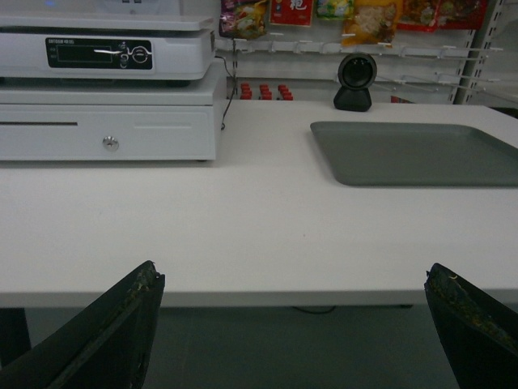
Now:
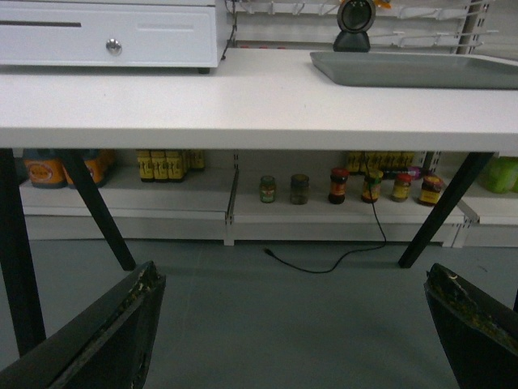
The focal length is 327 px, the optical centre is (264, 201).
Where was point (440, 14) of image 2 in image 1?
[442, 53]
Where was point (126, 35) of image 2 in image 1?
[123, 132]
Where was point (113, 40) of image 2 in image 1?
[110, 138]
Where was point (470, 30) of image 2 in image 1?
[471, 71]
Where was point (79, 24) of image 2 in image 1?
[76, 124]
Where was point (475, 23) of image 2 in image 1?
[476, 62]
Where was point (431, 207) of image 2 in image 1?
hidden
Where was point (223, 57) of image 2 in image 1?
[223, 126]
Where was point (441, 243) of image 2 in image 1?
hidden
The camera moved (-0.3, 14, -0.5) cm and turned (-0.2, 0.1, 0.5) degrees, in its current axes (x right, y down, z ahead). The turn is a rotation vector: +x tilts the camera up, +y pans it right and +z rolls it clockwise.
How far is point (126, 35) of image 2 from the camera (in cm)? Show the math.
In image 1: (123, 132)
Lens distortion: small
With the camera's turn undone = (123, 132) rotated by (0.2, -0.1, -0.5) degrees = (122, 132)
Disparity in y = 132 − 35 = 97 px
Pixels from centre = 132 − 201 = -69 px
Depth = (focal length × move down − pixels from centre × move ahead) / disparity = (327 × 14 − (-69) × (-0.5)) / 97 = (4578 − 34.5) / 97 = 4543.5 / 97 = 46.8 cm
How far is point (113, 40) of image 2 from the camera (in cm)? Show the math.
In image 1: (110, 138)
Lens distortion: small
With the camera's turn undone = (110, 138) rotated by (0.2, -0.1, -0.5) degrees = (109, 138)
Disparity in y = 138 − 40 = 98 px
Pixels from centre = 138 − 201 = -63 px
Depth = (focal length × move down − pixels from centre × move ahead) / disparity = (327 × 14 − (-63) × (-0.5)) / 98 = (4578 − 31.5) / 98 = 4546.5 / 98 = 46.4 cm
